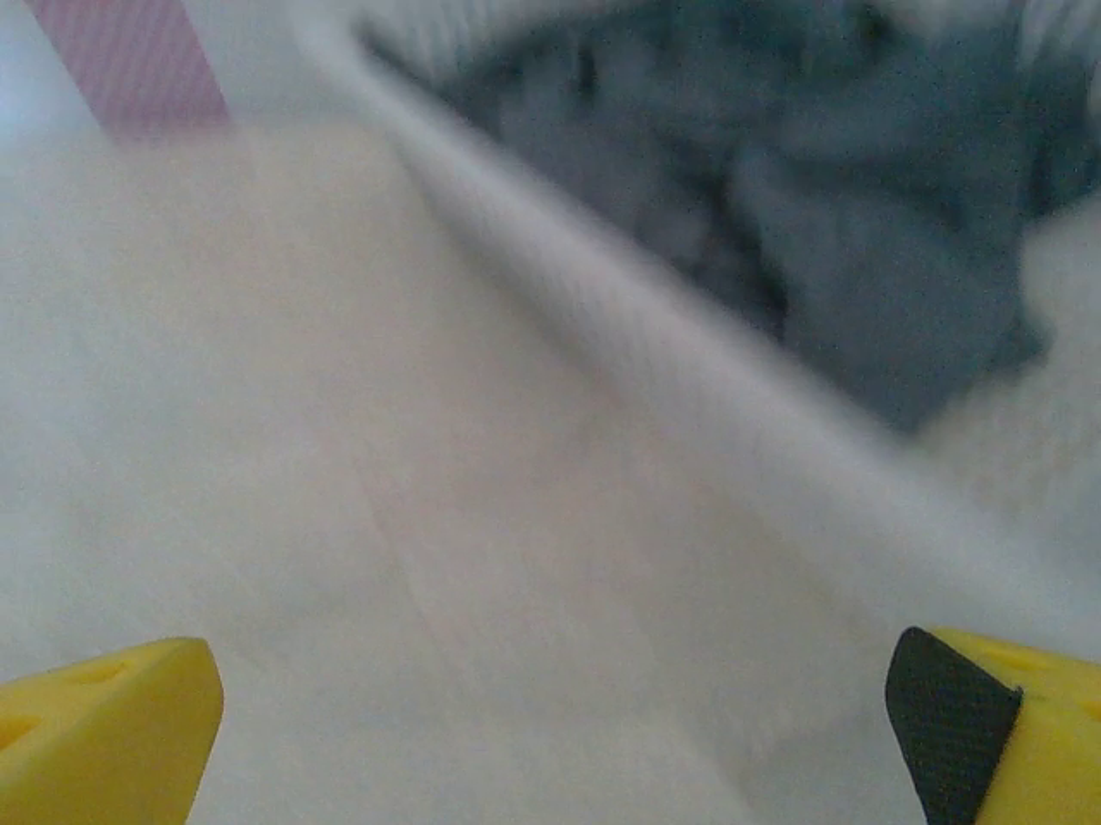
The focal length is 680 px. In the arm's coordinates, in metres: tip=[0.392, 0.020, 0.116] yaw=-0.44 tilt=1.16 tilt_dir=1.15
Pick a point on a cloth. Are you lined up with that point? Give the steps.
Cloth: pixel (843, 172)
Where the gripper would land if it went straight down: (574, 818)
Gap right in the image ~ 0.120 m
Gap up in the image ~ 0.220 m
Image right, in the arm's axes = (cos(yaw), sin(yaw)) = (cos(-0.44), sin(-0.44)) = (0.905, -0.426)
Image up, in the arm's axes = (-sin(yaw), cos(yaw)) = (0.426, 0.905)
Move = gap right * image right + gap up * image up = 0.120 * (0.905, -0.426) + 0.220 * (0.426, 0.905) = (0.202, 0.148) m
Goal = tip + move = (0.392, 0.020) + (0.202, 0.148) = (0.594, 0.168) m
Distance to move = sqrt(0.202**2 + 0.148**2) = 0.250 m
Lined up (within 0.02 m)? 0.250 >= 0.02, so no
